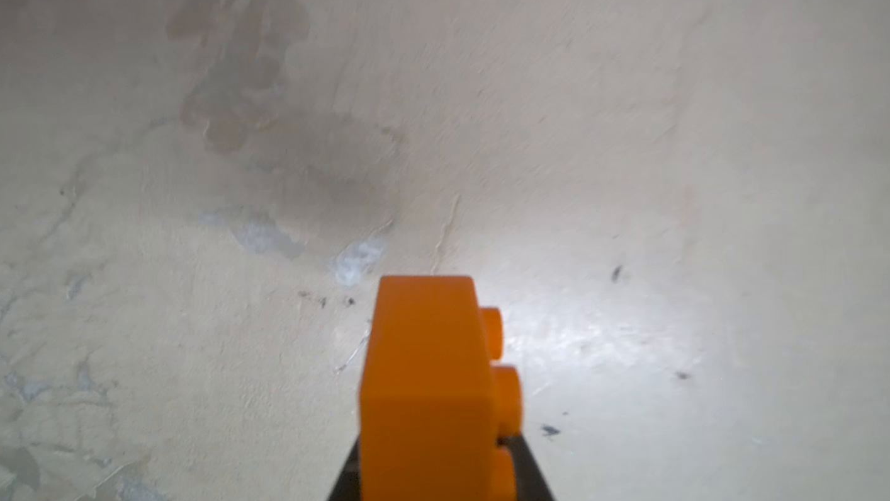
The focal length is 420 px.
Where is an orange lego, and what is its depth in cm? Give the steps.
Location: (441, 402)
Opposite edges: (360, 426), (520, 426)
Apparent span = 520 - 360 = 160 px
Real span ~ 2.5 cm
Depth = focal length * real span / apparent span = 420 * 2.5 / 160 = 6.6 cm
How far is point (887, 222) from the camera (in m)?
0.15
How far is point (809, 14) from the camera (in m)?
0.14
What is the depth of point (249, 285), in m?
0.16
